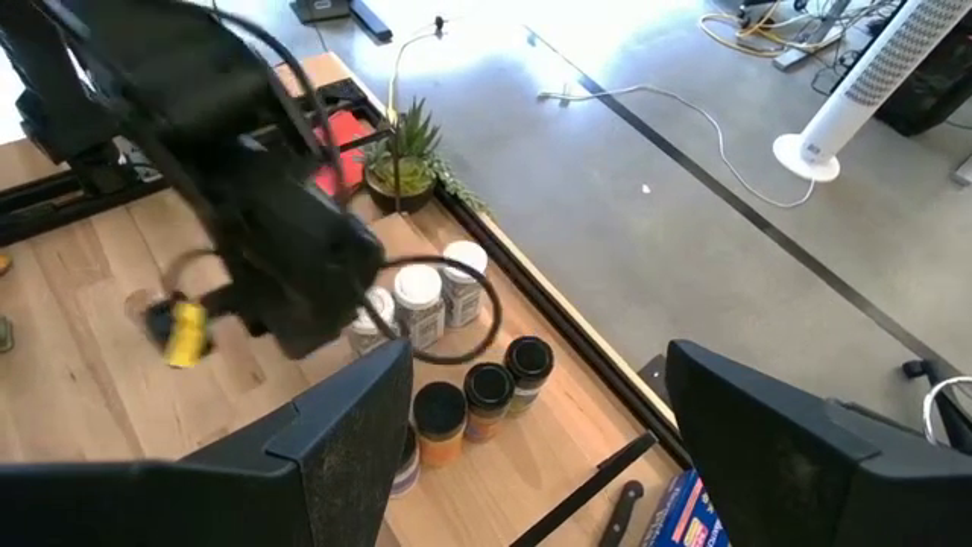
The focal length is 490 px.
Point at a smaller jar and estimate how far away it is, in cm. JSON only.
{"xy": [488, 386], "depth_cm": 42.1}
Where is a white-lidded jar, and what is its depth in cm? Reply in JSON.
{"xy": [419, 303], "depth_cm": 46.1}
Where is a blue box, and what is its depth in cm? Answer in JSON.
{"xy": [687, 526], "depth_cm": 46.6}
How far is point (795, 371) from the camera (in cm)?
156.8
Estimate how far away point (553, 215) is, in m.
1.843
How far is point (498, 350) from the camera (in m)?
0.562
